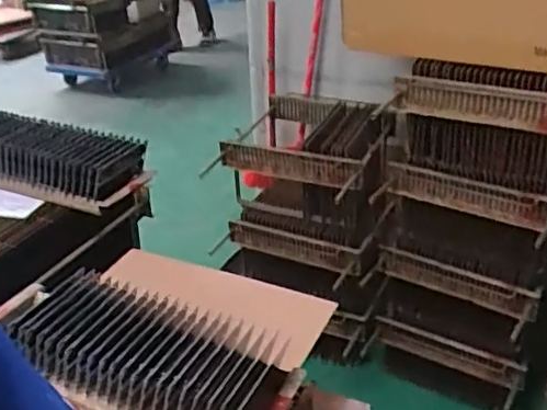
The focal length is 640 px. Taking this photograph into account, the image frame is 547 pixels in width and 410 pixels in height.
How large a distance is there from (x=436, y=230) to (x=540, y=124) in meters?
0.440

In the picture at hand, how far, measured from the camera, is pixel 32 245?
1.283 meters

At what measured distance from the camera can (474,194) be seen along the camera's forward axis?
5.064ft

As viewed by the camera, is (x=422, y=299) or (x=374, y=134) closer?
(x=422, y=299)

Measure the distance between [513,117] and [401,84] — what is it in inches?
10.27

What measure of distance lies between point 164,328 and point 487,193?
0.923 metres

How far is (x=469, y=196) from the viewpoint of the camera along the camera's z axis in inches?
61.23

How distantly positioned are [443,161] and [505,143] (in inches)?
7.08

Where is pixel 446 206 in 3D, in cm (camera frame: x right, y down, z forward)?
(43.8, 0.4, 162.8)

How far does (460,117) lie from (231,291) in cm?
66.9

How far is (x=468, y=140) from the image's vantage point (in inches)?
59.50

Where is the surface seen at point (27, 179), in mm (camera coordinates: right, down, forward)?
(-518, -54, 1341)

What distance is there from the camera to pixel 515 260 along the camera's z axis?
1558 millimetres

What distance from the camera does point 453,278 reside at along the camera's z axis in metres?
1.690

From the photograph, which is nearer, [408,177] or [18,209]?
[18,209]

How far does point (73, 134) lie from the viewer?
135.7 centimetres

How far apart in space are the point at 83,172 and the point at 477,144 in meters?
0.890

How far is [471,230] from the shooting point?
1619 mm

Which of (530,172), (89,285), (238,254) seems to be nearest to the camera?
(89,285)

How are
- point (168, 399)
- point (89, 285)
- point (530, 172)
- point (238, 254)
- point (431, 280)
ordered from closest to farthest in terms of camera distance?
1. point (168, 399)
2. point (89, 285)
3. point (530, 172)
4. point (431, 280)
5. point (238, 254)

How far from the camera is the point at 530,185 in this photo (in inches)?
58.88

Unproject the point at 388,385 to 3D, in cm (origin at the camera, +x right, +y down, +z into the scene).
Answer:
(34.0, 53.3, 189.7)

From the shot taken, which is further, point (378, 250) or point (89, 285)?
point (378, 250)
